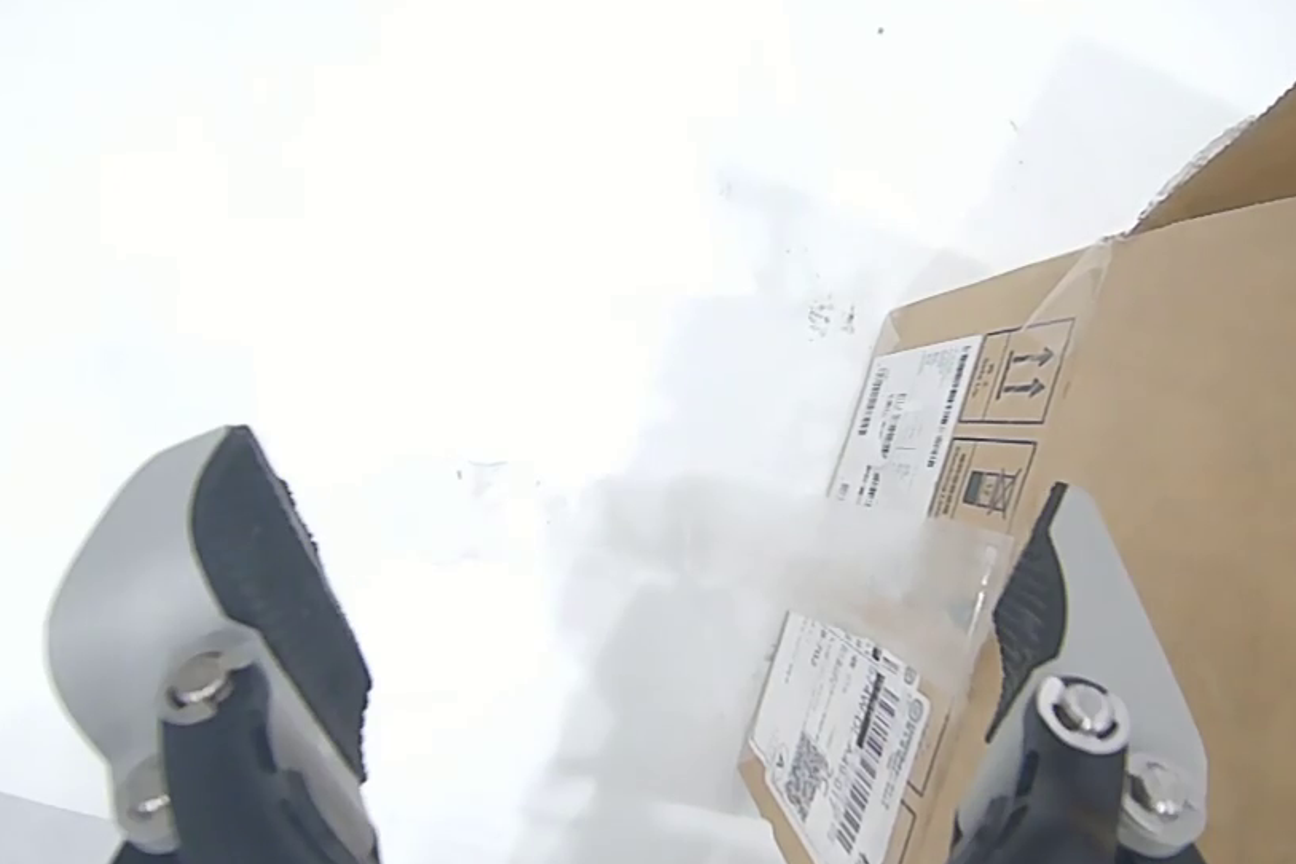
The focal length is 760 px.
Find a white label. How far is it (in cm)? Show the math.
Pixel: (839, 719)
Edges: (803, 839), (864, 641)
Size in the image = √((864 - 803)² + (839 - 641)²) = 207 px
Physical size ≈ 7.5 cm
Depth = focal length × physical size / size in the image = 760 × 7.5 / 207 = 27.5 cm
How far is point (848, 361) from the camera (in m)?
0.367
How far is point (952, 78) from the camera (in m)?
0.363
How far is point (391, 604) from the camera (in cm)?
34.5
